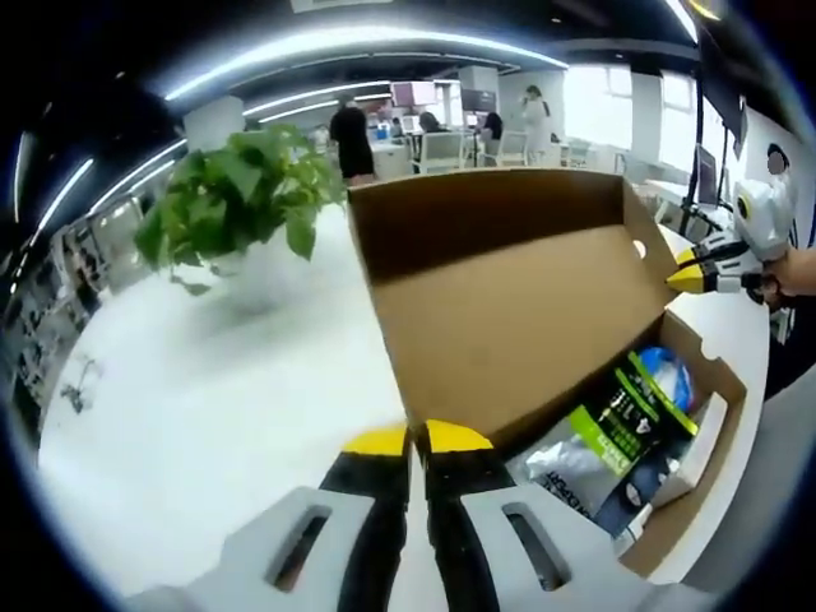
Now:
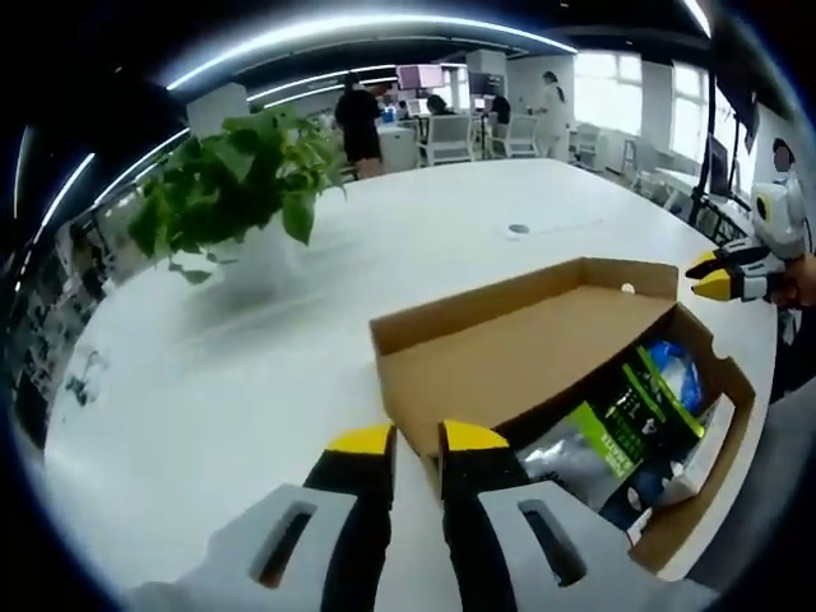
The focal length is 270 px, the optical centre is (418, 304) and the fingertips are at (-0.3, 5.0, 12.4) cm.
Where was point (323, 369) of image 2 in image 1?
[325, 380]
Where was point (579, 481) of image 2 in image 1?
[578, 479]
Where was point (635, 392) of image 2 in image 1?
[628, 394]
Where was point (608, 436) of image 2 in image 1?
[605, 437]
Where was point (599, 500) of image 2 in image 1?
[599, 497]
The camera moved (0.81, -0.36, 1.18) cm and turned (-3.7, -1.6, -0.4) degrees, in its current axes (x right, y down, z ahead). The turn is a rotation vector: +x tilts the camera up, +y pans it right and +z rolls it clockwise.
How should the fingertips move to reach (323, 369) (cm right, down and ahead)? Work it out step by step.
Same point in image 1: (325, 380)
Lens distortion: small
With the camera's turn undone = (325, 380) rotated by (3.7, 1.6, 0.4) degrees = (334, 360)
Parallax in x = 334 - 323 = 11 px
Pixels from centre = 334 - 418 = -84 px
Depth = (focal length × move right - pixels from centre × move ahead) / parallax = (270 × 0.81 - (-84) × 1.18) / 11 = (218.7 - (-99.12)) / 11 = 317.82 / 11 = 28.9 cm
Right of the camera ≈ -10.8 cm
Down from the camera ≈ 7.4 cm
Offset = (right, down, depth) - fingertips = (-10.8, 7.4, 28.9) - (-0.3, 5.0, 12.4) = (-10.5, 2.4, 16.5) cm
If I closed now, would that point be between the fingertips? no
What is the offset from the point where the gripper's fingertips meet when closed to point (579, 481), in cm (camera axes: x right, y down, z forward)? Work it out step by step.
Same point in image 1: (578, 479)
Lens distortion: large, but it mostly cancels out here
With the camera's turn undone = (578, 479) rotated by (3.7, 1.6, 0.4) degrees = (581, 459)
Parallax in y = 459 - 481 = -22 px
Pixels from centre = 459 - 304 = 155 px
Depth = (focal length × move down - pixels from centre × move ahead) / parallax = (270 × (-0.36) - 155 × 1.18) / (-22) = (-97.2 - 182.9) / (-22) = -280.1 / (-22) = 12.7 cm
Right of the camera ≈ 10.8 cm
Down from the camera ≈ 11.9 cm
Offset = (right, down, depth) - fingertips = (10.8, 11.9, 12.7) - (-0.3, 5.0, 12.4) = (11.1, 6.9, 0.3) cm
If I closed now, would that point be between the fingertips? no
